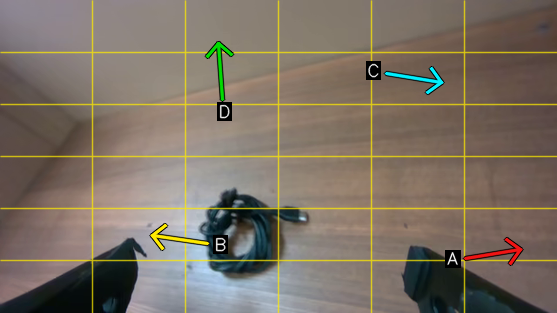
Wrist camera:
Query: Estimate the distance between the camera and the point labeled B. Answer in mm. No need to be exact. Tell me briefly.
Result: The camera is 502 mm from the point labeled B.
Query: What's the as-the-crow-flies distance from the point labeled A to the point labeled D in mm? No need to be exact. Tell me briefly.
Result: Close to 610 mm.
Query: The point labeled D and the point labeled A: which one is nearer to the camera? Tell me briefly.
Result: The point labeled A.
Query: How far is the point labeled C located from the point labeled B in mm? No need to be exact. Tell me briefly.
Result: About 552 mm, straight-line.
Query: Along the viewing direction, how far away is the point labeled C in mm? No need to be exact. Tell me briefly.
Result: Depth: 447 mm.
